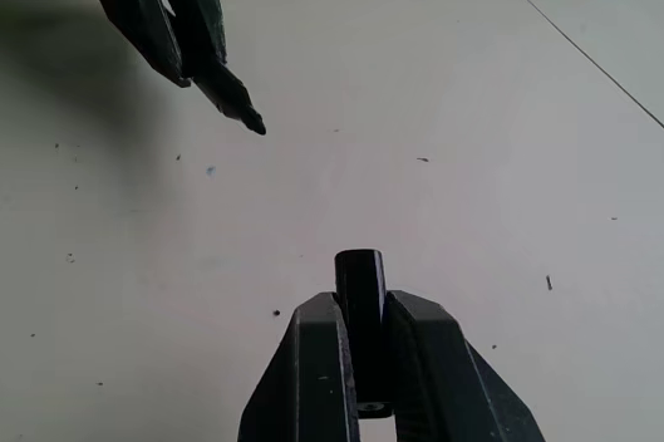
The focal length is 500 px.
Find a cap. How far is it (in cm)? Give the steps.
Position in the image: (362, 294)
Edges: (358, 249), (372, 416)
Span in the image = √((372 - 358)² + (416 - 249)²) = 168 px
Real span ≈ 3.2 cm
Distance from the camera = focal length × real span / span in the image = 500 × 3.2 / 168 = 9.5 cm
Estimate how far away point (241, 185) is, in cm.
17.8
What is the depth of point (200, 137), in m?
0.190
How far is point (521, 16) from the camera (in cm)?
28.8
